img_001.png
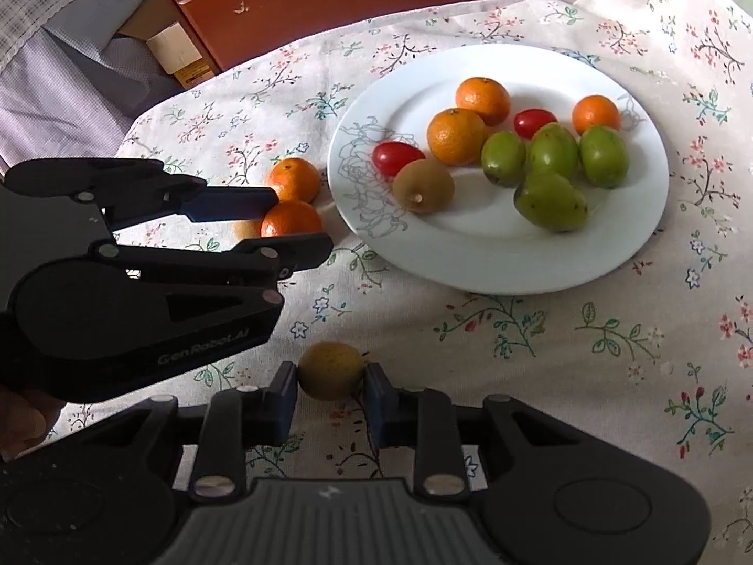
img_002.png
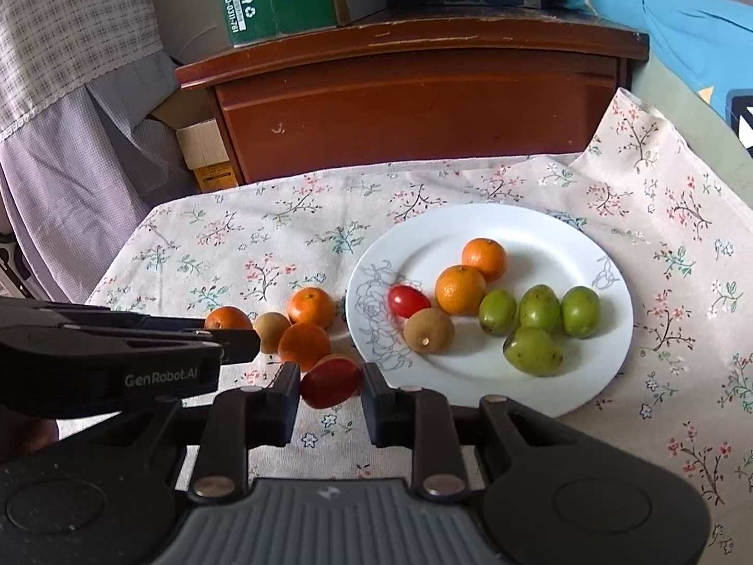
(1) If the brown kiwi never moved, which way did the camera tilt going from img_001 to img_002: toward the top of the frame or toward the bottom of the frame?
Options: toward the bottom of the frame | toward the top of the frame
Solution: toward the top of the frame
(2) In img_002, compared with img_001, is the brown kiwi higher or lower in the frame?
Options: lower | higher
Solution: lower
